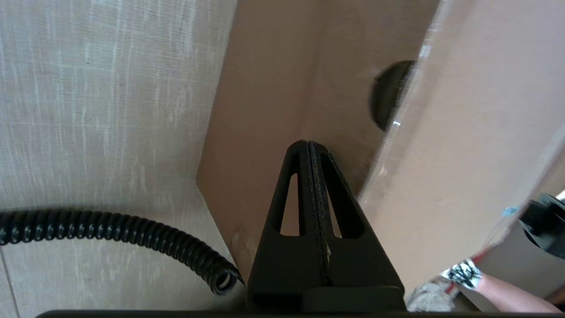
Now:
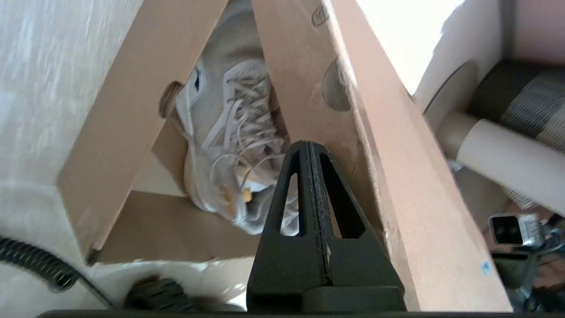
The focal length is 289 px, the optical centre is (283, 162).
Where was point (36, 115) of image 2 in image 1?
[156, 50]
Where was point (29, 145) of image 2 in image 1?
[152, 92]
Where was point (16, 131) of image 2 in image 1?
[138, 74]
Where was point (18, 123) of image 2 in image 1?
[139, 63]
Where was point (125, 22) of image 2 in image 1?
out of view
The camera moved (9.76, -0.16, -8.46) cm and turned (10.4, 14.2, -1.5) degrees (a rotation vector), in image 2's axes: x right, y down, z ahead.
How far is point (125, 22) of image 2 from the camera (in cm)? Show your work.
In image 1: out of view, so can't triangulate
Depth ≈ 26.1 cm
